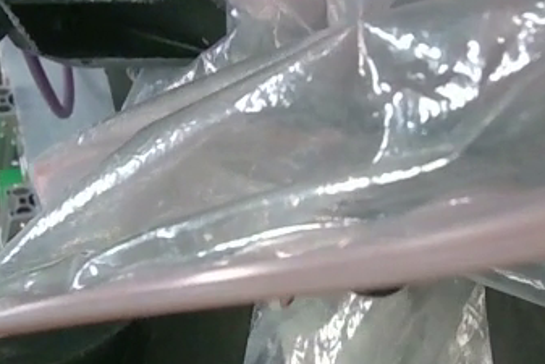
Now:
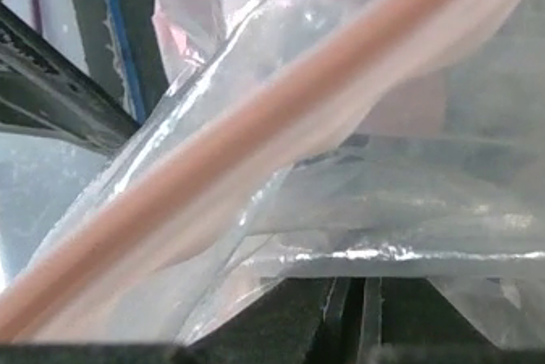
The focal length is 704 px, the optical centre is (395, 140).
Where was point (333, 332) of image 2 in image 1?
on the gripper
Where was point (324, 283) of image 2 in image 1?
on the gripper
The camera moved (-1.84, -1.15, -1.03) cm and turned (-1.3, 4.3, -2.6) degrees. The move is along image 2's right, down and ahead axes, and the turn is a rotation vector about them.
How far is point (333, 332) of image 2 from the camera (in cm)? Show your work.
Same point in image 1: it moves with the camera, so can't triangulate
Depth: about 8.4 cm
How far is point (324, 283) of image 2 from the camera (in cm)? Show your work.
Same point in image 1: it moves with the camera, so can't triangulate
Depth: about 10.3 cm
